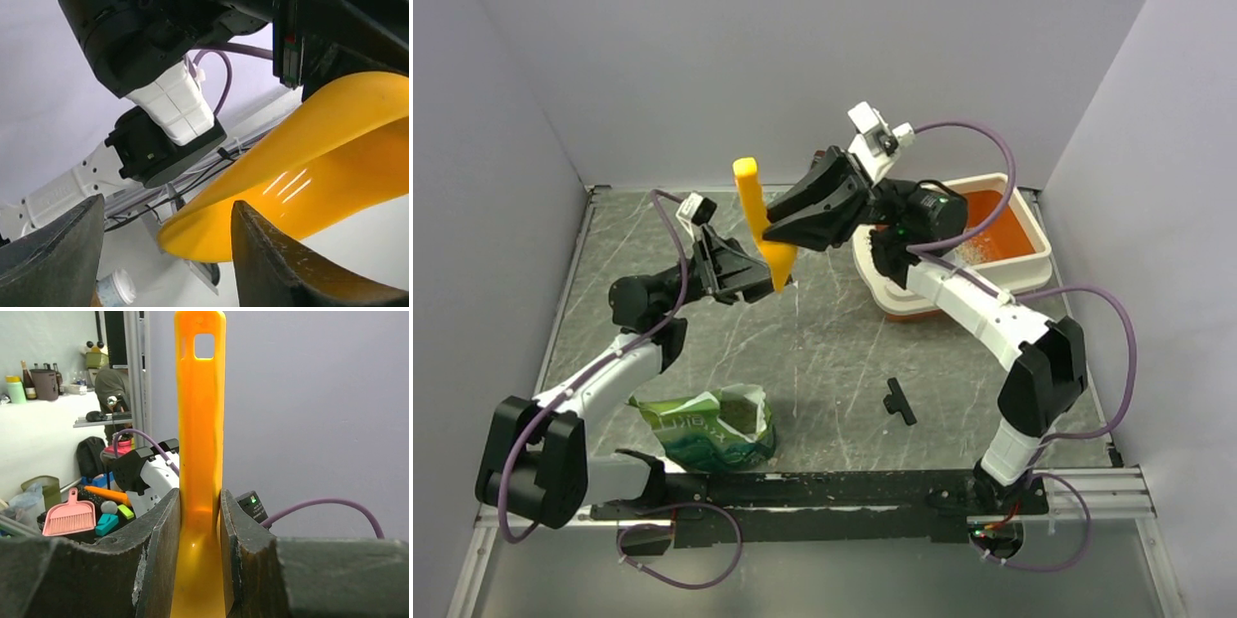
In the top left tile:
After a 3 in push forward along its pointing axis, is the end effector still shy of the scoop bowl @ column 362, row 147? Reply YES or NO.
NO

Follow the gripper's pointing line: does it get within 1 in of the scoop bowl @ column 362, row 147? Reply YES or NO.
NO

